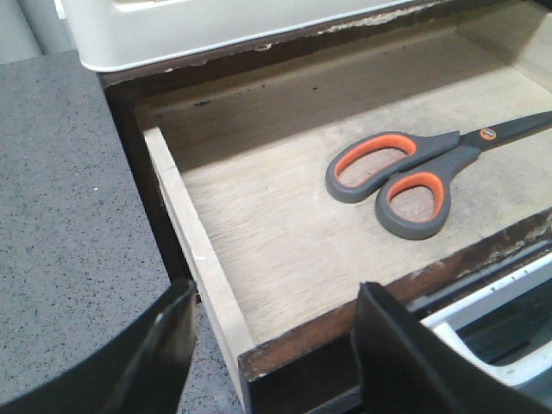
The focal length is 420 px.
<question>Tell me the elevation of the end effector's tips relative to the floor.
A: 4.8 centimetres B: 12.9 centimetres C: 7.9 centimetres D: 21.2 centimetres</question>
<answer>D</answer>
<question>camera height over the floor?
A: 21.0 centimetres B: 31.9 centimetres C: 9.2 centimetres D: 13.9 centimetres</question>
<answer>B</answer>
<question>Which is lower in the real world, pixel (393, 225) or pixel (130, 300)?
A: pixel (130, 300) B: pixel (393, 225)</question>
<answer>A</answer>
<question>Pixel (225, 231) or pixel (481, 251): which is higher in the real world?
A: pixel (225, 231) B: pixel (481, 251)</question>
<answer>B</answer>
